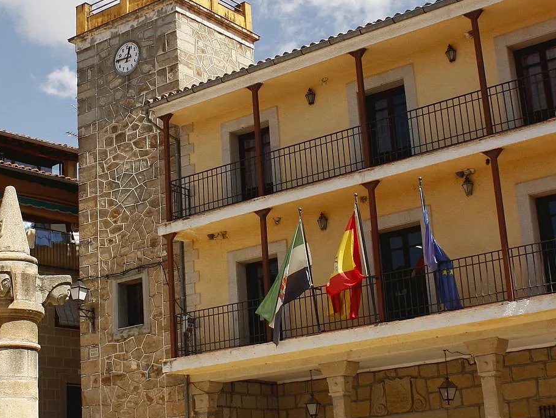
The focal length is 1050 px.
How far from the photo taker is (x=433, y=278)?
1685 cm

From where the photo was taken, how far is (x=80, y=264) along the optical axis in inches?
916

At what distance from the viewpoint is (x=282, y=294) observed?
57.5 feet

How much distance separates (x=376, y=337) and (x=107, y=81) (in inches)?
366

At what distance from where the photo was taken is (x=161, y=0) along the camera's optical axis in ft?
72.1

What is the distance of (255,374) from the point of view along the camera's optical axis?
754 inches

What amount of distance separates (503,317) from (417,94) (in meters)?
4.64

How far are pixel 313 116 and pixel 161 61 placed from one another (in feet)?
13.3

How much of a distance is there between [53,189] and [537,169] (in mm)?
15038

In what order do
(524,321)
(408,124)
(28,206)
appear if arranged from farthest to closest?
(28,206), (408,124), (524,321)

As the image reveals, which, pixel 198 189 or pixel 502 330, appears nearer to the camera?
pixel 502 330

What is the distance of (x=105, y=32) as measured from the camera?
75.4 feet

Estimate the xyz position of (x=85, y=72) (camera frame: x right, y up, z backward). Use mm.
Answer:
(-4308, 3055, -23181)

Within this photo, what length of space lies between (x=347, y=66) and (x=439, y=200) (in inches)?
123

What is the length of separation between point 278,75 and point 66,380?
38.1 feet

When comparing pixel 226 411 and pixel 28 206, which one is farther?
pixel 28 206

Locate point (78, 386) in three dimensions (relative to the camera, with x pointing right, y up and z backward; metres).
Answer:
(-5.22, -4.64, -27.24)

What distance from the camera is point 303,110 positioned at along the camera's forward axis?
19.8 m

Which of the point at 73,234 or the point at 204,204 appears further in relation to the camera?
the point at 73,234

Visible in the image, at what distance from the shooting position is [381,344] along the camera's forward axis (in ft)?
55.5

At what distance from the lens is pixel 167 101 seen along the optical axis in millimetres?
20648

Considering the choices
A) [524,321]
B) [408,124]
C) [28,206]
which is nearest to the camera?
[524,321]

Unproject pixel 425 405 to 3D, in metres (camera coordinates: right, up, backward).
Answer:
(2.58, -3.43, -18.64)
